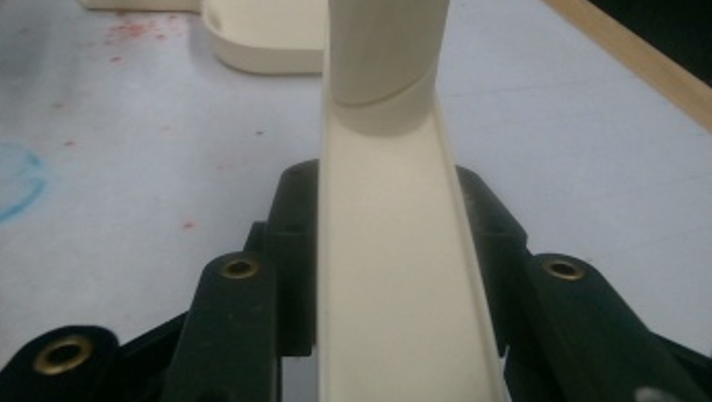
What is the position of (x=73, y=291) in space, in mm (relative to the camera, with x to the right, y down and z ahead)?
(-97, 31, 151)

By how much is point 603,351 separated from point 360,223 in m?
0.043

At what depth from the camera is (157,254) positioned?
0.166 m

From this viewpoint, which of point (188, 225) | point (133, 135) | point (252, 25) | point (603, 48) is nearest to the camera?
point (188, 225)

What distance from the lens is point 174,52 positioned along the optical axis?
251 millimetres

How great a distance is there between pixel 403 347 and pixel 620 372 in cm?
2.9

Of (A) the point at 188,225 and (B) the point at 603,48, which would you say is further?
(B) the point at 603,48

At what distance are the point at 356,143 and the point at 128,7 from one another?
0.248 meters

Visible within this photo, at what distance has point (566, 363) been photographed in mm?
57

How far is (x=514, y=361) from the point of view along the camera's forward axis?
0.242ft

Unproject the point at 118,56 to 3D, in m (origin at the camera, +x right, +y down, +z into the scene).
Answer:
(-0.131, -0.080, 0.240)

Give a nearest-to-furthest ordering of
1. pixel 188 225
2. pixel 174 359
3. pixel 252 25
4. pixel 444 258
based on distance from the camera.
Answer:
1. pixel 174 359
2. pixel 444 258
3. pixel 188 225
4. pixel 252 25

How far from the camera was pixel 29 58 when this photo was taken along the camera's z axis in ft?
0.745

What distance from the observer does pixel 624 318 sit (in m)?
0.063

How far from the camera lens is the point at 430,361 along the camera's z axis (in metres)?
0.069

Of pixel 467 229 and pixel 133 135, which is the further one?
pixel 133 135

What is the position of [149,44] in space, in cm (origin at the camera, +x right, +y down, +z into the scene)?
(-12.0, -9.1, 25.2)

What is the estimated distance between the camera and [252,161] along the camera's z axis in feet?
0.674

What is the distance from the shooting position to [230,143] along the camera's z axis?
21.1 cm

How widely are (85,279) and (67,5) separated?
204mm

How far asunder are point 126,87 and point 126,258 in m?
0.106

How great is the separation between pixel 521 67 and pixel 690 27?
1321 mm

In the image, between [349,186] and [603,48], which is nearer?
[349,186]
